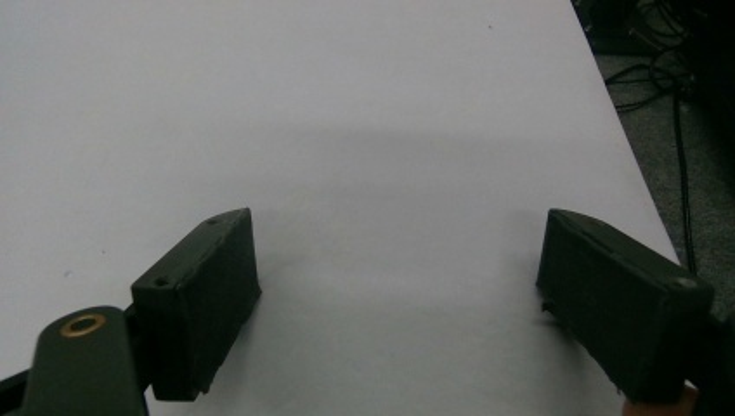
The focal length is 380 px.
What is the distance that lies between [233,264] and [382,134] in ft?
0.325

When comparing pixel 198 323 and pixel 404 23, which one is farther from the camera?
pixel 404 23

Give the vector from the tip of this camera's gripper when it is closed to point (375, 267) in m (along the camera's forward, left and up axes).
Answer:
(0.029, 0.006, -0.016)

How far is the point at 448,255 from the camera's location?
0.144 m

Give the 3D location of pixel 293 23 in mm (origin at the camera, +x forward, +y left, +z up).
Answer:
(200, 39, 98)

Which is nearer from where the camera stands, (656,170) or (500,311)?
(500,311)

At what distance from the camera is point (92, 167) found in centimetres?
15.7

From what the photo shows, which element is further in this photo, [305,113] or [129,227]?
[305,113]

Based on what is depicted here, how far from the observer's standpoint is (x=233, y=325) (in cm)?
9.0

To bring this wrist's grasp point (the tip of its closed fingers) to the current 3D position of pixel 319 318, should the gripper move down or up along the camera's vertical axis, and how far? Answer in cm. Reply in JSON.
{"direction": "down", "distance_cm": 3.2}

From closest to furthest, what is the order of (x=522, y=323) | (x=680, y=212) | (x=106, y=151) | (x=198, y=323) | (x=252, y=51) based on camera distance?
(x=198, y=323)
(x=522, y=323)
(x=106, y=151)
(x=252, y=51)
(x=680, y=212)

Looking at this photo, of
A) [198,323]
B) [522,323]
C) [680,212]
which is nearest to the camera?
[198,323]

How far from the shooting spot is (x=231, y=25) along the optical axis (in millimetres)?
198

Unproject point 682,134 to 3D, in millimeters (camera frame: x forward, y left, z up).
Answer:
(1069, -901, 210)

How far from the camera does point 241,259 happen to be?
97mm

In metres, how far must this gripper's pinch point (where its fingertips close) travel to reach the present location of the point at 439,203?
0.047

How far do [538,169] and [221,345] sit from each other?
0.141m

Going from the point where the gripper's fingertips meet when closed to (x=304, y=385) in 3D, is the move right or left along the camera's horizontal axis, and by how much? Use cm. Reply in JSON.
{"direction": "left", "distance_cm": 2.9}

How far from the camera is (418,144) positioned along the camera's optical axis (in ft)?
0.547

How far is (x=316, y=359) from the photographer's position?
0.416 ft

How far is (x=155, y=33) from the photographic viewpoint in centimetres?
19.4

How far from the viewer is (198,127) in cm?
16.8

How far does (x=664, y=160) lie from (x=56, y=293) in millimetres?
1299

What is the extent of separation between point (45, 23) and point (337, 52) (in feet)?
0.505

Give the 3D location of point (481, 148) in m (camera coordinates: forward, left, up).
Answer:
(0.167, -0.051, 0.026)

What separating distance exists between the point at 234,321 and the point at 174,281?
0.088 feet

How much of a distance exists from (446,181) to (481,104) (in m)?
0.047
